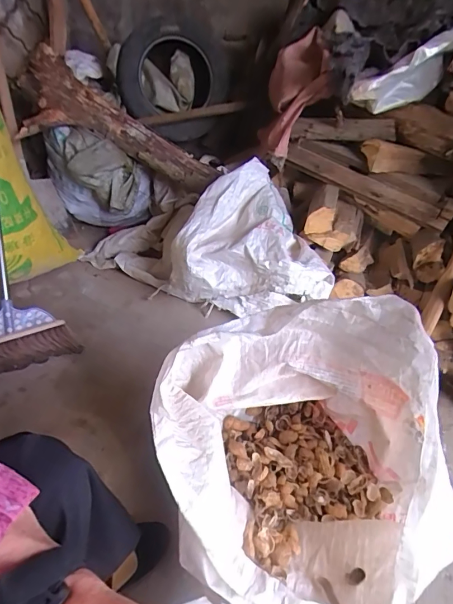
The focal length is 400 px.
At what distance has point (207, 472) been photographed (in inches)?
15.51

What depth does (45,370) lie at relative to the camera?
895 millimetres

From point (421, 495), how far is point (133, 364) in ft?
2.344

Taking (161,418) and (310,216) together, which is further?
(310,216)

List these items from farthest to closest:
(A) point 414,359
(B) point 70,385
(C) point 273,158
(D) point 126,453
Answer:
1. (C) point 273,158
2. (B) point 70,385
3. (D) point 126,453
4. (A) point 414,359

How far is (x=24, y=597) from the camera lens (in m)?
0.233

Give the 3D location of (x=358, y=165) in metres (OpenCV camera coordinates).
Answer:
(0.353, -0.365, 1.073)

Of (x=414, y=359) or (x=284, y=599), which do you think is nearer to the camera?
(x=284, y=599)

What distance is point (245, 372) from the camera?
46.3cm

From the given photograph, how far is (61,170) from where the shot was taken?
1.324 metres

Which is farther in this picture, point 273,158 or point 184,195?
point 184,195

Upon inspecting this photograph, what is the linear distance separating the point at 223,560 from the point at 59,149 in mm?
1295

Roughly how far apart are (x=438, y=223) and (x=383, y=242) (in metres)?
0.192

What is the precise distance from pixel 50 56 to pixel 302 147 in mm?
797

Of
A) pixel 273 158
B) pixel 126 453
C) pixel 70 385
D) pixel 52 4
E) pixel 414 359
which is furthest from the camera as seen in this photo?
pixel 52 4

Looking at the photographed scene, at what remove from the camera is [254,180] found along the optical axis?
1.046m

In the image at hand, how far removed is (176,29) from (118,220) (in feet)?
2.285

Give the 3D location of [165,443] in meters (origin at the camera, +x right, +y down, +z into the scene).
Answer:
(-0.055, 0.129, 0.368)

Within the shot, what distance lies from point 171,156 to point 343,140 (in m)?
0.516

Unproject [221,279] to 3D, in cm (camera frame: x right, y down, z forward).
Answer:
(-1.2, -5.4, 99.3)

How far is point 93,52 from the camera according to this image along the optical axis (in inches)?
57.85

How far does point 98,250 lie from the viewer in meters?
1.332

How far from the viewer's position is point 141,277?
3.920ft
